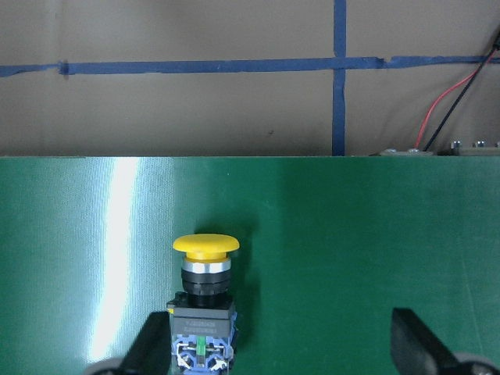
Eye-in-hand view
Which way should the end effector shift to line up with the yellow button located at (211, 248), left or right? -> My answer: left.
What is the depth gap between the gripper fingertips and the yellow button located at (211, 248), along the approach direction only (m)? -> About 0.051 m along the axis.
